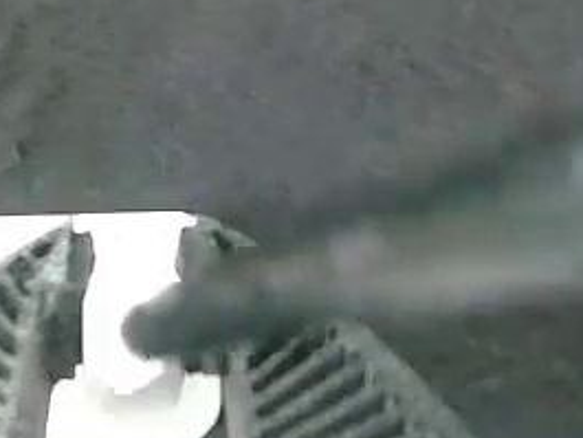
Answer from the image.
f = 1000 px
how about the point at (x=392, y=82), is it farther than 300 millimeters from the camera no
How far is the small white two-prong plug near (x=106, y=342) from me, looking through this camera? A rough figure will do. approx. 121 millimeters
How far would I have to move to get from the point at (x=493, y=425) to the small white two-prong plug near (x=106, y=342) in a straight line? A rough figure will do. approx. 51 millimeters
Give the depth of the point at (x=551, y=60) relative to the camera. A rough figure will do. approx. 131 millimeters
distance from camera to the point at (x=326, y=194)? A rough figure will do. approx. 135 millimeters
